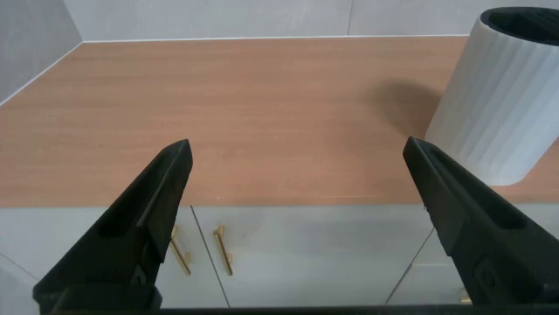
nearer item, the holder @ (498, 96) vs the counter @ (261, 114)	holder
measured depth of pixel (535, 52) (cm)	30.0
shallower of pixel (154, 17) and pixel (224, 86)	pixel (224, 86)
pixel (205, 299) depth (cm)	73.9
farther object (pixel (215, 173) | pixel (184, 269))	pixel (184, 269)
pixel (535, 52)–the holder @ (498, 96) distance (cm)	5.8
